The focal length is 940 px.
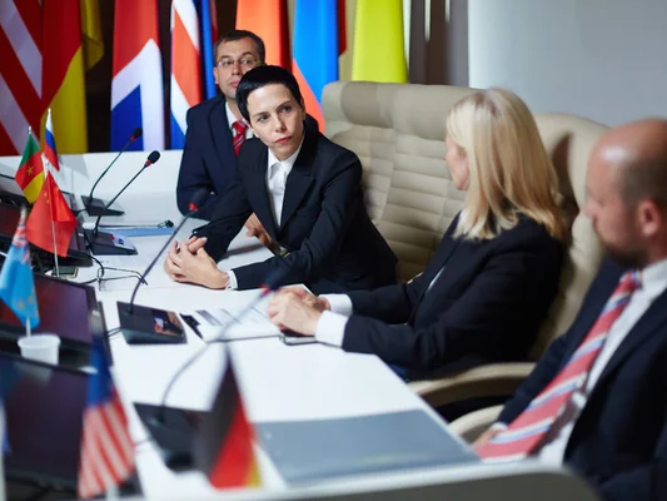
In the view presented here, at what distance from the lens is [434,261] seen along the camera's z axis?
2.40 metres

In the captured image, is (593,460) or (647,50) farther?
(647,50)

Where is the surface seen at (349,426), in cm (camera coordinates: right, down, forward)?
(3, 30, 161)

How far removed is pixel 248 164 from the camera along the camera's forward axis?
126 inches

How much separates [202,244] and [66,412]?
1.21m

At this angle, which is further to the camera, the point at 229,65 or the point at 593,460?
the point at 229,65

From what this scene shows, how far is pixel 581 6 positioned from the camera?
3085mm

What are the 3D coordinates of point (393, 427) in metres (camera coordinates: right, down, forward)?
(0.10, 0.30, 1.60)

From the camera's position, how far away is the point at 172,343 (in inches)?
83.0

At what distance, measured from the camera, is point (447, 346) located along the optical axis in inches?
81.9

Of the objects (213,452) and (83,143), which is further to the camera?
(83,143)

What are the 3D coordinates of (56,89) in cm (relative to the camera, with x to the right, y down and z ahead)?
(-139, -81, 473)

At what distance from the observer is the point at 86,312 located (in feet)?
7.47

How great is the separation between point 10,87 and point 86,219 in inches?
57.3

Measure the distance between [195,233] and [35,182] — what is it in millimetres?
661

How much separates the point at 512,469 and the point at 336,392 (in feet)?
2.44

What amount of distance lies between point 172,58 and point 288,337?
9.84ft

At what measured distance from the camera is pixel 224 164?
3.95m

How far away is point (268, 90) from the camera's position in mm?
2958

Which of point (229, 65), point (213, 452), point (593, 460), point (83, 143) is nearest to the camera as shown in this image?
point (213, 452)

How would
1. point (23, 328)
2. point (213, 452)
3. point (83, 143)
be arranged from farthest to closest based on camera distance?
point (83, 143) → point (23, 328) → point (213, 452)

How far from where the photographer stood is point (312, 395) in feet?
5.91

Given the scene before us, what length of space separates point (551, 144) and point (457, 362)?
1.84 feet
